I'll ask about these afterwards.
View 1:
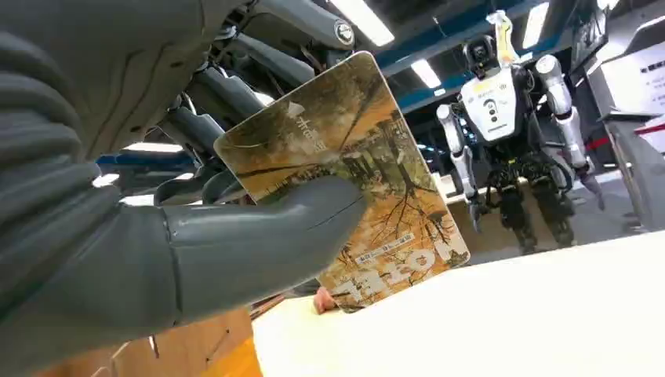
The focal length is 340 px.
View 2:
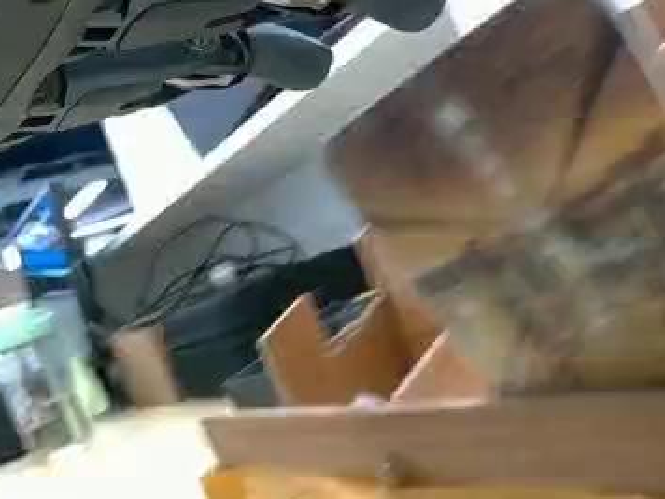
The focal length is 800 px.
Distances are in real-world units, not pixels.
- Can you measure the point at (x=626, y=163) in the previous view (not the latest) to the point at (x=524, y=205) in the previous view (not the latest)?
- I'd say 0.7 m.
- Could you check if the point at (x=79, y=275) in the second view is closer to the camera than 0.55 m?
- no
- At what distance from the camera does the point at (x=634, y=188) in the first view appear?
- Estimated at 1.8 m.
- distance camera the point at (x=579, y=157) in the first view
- It's about 1.3 m away.
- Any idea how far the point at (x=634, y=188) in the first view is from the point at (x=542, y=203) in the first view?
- About 0.7 m apart.
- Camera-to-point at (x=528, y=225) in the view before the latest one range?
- 1.6 m or so.
